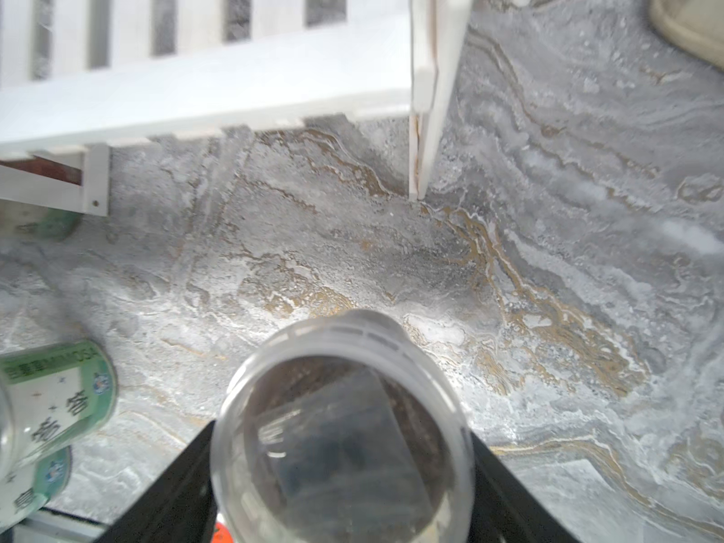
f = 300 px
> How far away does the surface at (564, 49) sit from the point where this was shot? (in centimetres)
21.3 centimetres
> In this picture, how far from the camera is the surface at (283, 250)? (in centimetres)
24.3 centimetres
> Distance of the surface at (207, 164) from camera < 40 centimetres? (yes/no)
yes
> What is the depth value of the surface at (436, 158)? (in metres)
0.226 metres
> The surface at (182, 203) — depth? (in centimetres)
25.9 centimetres
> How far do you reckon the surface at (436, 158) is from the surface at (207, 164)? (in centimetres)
19.3 centimetres
